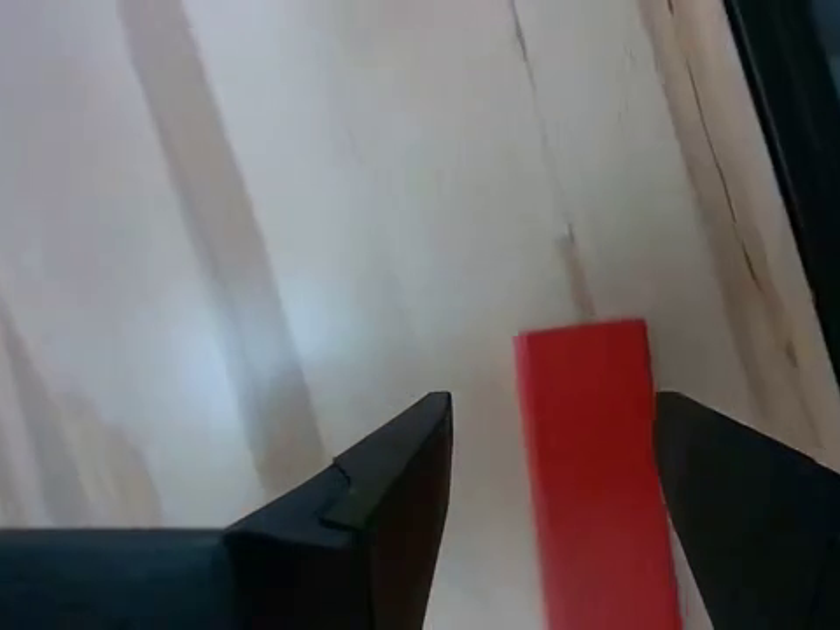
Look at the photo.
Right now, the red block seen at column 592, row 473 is 2.2 centimetres from the gripper tips.
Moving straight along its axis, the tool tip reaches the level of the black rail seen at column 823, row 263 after 4.4 centimetres.
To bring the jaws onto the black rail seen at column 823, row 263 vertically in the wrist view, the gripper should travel 2.0 centimetres up.
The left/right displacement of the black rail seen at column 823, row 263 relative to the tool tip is 7.3 centimetres to the right.
